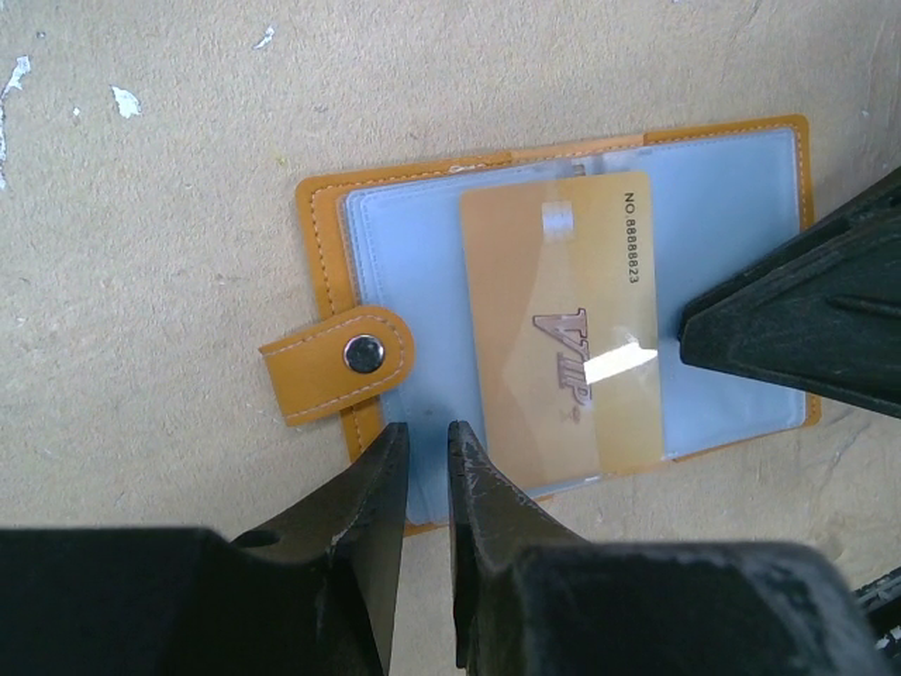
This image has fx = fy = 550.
Q: So how far away from us is the small orange-tan bifold card holder in this picture?
A: about 147 millimetres
Q: Could you tell me how long the gold credit card is in the real world?
A: about 86 millimetres
